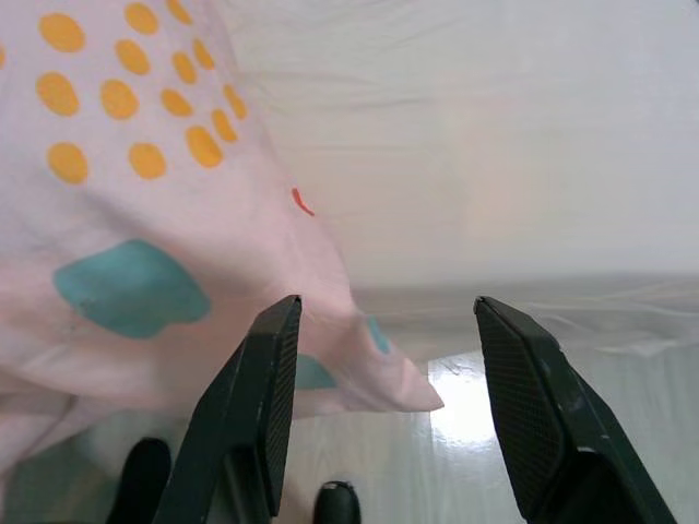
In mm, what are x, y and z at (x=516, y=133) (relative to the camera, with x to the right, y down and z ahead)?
(114, -86, 304)

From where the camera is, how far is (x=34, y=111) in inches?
6.23

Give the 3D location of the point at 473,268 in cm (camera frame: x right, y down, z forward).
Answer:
(8.0, 0.6, 28.7)

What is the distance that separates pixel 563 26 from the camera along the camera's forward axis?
320mm

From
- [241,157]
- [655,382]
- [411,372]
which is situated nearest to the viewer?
[241,157]

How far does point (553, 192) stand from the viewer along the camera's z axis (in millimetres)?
294

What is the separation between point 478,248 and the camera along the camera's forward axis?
0.288m

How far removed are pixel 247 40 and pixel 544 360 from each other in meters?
0.315

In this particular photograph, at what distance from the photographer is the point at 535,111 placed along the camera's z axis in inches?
12.08

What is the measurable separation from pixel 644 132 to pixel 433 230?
16.2 centimetres

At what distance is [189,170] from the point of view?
17.7 cm

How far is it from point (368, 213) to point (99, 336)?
16.9cm

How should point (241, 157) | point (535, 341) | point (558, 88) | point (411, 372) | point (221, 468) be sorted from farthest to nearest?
point (558, 88) > point (411, 372) > point (241, 157) > point (535, 341) > point (221, 468)

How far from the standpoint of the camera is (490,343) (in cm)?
10.4

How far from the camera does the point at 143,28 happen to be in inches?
7.45

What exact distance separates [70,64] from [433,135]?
212 mm

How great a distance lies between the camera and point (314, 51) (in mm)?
317

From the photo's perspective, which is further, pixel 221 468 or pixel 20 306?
pixel 20 306

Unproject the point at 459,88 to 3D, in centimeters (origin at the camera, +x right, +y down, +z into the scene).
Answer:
(7.7, -11.9, 31.1)

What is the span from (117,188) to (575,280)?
0.884 feet

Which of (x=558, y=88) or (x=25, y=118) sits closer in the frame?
(x=25, y=118)

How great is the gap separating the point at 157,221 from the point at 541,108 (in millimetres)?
263

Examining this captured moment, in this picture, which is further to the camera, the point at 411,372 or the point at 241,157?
the point at 411,372
